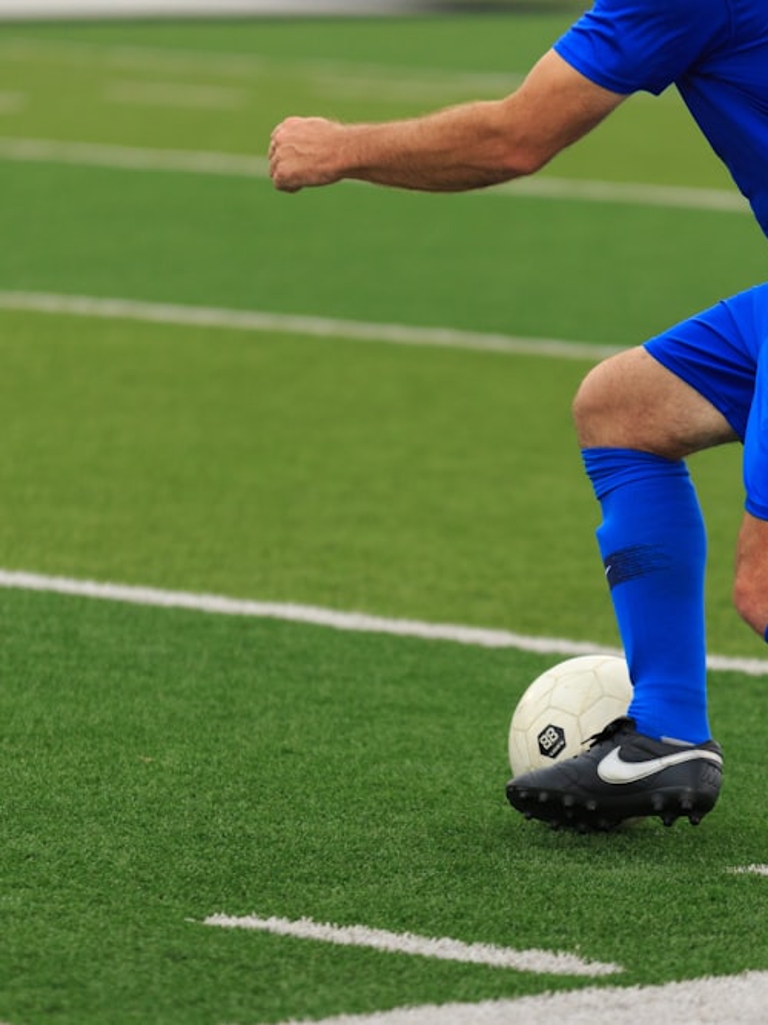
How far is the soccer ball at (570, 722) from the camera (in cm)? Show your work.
Opposite edges: (508, 732), (631, 684)
Real size ≈ 25.9 cm
Size in pixels = √((631 - 508)² + (732 - 684)²) = 132 px
Focal length ≈ 5490 px
Distance = focal length · real size / size in pixels = 5490 · 25.9 / 132 = 1077.2 cm
